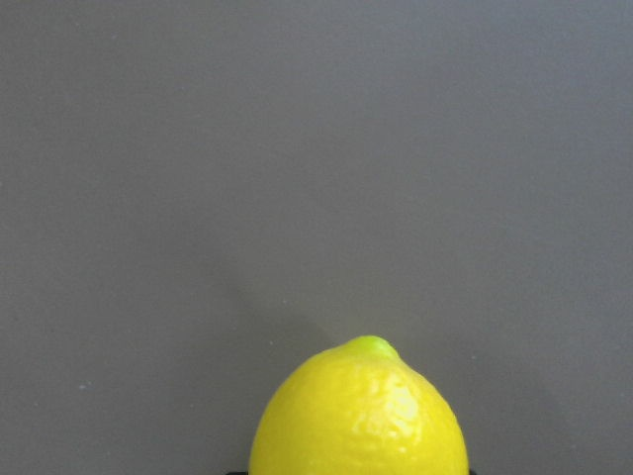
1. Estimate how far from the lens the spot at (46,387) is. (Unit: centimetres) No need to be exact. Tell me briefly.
17 cm.
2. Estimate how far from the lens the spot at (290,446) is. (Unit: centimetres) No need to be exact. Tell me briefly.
12 cm.
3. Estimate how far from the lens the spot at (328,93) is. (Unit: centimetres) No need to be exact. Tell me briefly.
18 cm.
